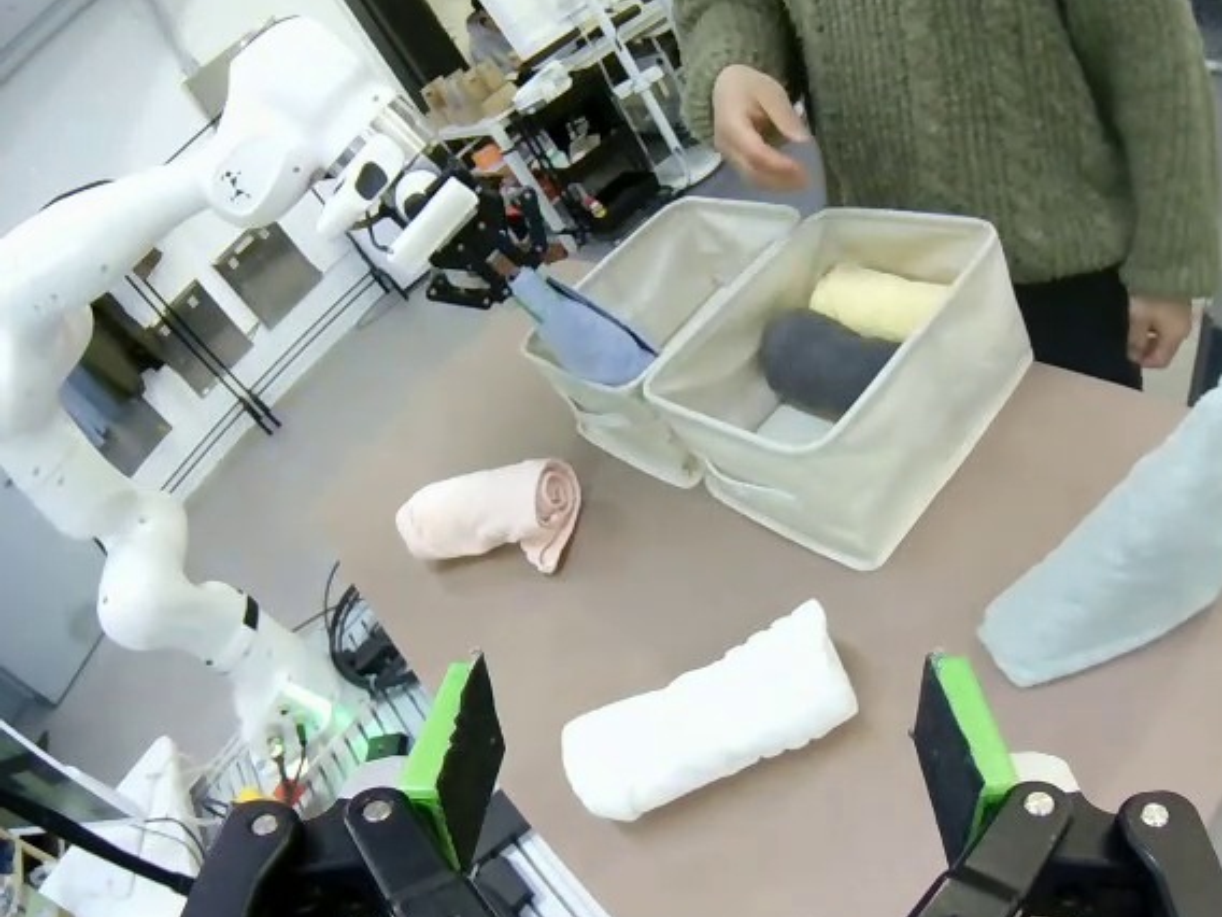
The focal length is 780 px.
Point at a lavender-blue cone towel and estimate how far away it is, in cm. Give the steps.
Position in the image: (581, 334)
Edges: (553, 357), (592, 302)
Span in the image = √((592 - 553)² + (357 - 302)²) = 67 px
Physical span ≈ 6.2 cm
Depth = focal length · physical span / span in the image = 780 · 6.2 / 67 = 72.2 cm
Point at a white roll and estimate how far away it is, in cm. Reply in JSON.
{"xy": [711, 709], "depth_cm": 51.2}
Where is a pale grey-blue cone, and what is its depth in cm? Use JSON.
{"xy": [1130, 543], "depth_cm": 40.4}
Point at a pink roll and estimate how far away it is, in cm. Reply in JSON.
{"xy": [495, 513], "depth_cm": 78.3}
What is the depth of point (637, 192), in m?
3.257
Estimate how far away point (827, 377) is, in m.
0.680
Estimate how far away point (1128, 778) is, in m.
0.417
